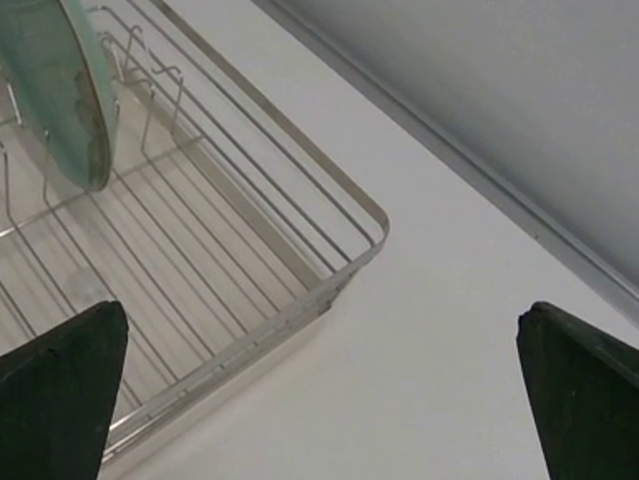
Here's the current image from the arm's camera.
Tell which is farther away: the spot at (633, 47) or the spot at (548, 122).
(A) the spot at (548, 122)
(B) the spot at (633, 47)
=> A
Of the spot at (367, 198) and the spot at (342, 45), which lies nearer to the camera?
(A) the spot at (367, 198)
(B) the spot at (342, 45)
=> A
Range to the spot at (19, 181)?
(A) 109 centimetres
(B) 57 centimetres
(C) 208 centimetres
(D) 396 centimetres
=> B
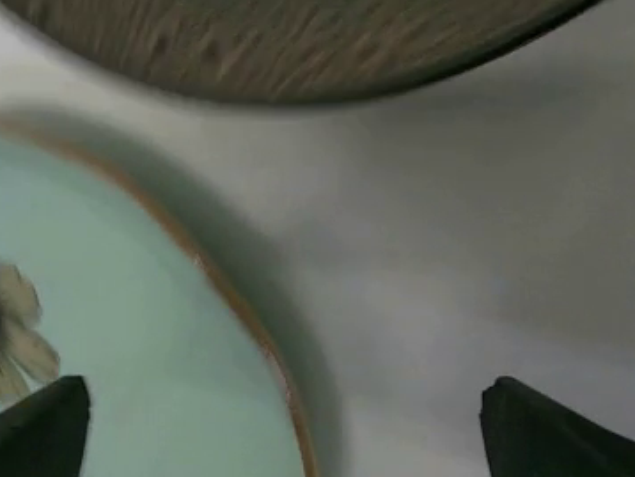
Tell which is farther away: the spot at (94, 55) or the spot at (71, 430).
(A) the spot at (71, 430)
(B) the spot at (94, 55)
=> B
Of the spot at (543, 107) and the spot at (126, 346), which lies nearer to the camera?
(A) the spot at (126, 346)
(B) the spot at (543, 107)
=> B
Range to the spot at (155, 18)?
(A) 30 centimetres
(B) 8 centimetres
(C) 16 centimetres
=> C
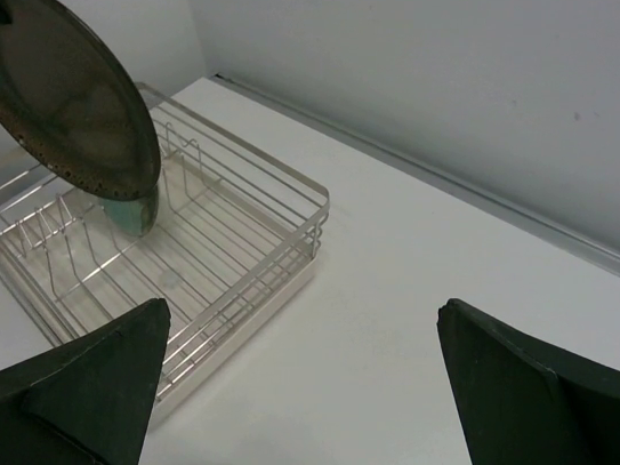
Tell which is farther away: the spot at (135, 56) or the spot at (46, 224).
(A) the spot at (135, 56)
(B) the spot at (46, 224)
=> A
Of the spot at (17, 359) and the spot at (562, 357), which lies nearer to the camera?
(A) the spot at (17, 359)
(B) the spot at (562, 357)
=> B
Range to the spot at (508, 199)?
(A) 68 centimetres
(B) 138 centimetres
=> A
